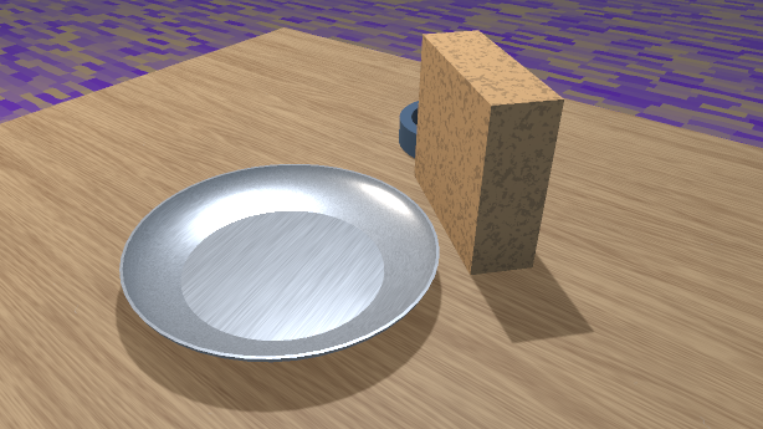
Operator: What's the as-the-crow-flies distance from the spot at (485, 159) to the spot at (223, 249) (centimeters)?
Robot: 19.0
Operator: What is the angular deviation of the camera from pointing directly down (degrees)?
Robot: 56
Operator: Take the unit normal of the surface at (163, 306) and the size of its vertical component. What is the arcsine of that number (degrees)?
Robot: 63
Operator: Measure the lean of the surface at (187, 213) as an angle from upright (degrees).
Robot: 57
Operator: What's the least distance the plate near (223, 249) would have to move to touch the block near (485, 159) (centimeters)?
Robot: 1.9
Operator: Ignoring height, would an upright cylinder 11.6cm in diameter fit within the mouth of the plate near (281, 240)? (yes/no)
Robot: Yes
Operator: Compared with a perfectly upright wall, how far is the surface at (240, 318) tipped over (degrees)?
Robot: 90
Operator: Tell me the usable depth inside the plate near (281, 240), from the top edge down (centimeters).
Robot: 2.2
